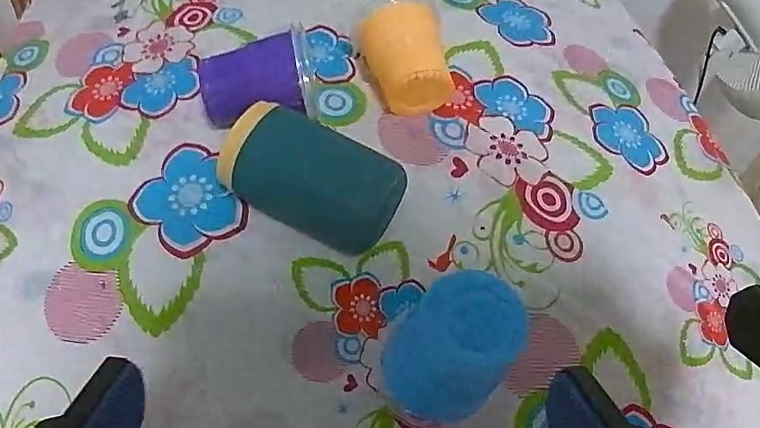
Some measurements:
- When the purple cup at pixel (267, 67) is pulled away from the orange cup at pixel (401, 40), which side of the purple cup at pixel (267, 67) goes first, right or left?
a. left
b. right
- a.
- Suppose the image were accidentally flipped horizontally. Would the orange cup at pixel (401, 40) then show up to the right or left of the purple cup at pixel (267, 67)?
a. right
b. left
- b.
